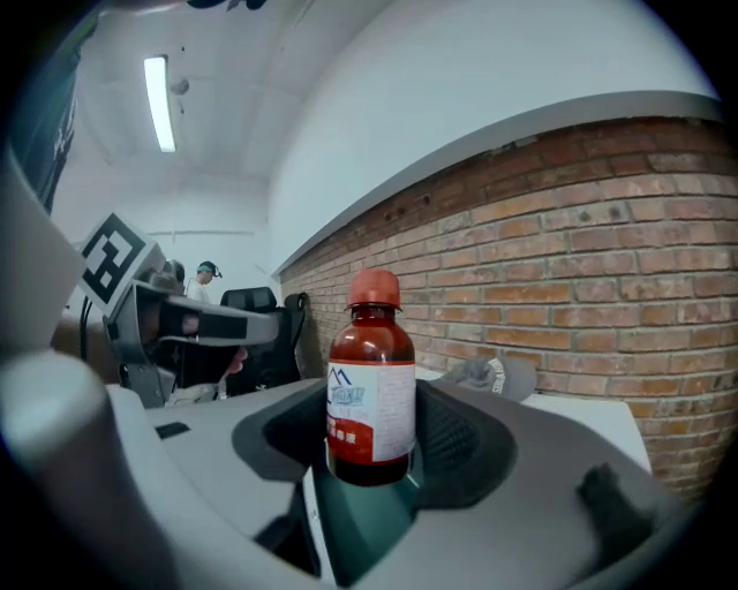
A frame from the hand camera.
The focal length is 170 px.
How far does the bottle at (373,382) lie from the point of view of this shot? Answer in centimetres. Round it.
7
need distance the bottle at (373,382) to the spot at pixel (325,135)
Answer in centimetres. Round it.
134
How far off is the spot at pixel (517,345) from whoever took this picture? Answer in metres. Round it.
0.38
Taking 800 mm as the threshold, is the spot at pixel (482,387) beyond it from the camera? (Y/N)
N
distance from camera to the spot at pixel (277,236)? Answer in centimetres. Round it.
190
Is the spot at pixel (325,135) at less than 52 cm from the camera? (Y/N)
N
